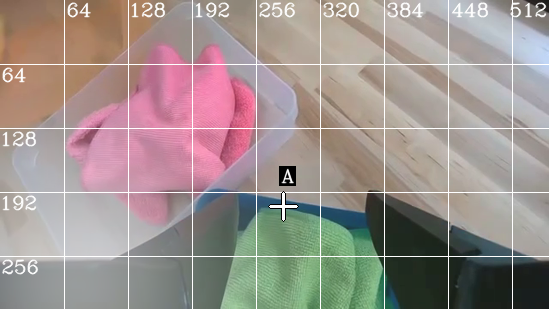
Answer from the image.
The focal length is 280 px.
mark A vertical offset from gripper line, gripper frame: Down 2.6 in.
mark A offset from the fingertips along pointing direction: 4.2 in.
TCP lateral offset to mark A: Left 0.3 in.
